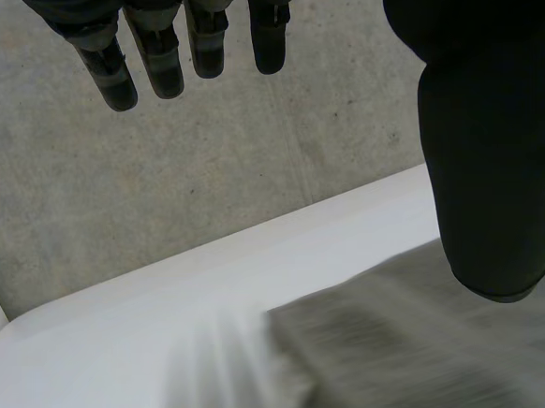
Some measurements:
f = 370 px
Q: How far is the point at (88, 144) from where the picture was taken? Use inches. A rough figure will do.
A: 25
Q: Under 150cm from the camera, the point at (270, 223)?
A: yep
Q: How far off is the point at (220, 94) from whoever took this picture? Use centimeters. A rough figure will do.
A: 66
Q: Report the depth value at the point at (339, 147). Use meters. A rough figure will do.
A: 0.73
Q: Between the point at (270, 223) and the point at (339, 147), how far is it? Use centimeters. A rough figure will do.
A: 21
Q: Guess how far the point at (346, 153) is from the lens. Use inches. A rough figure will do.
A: 29
